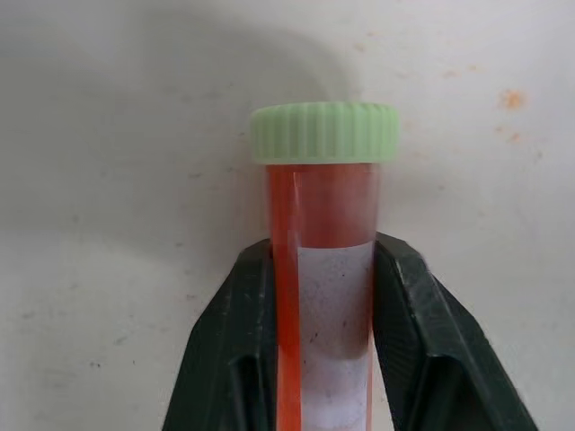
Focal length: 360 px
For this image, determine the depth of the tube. 79 millimetres
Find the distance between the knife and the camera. can't see any knife
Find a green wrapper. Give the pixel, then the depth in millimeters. no green wrapper in view
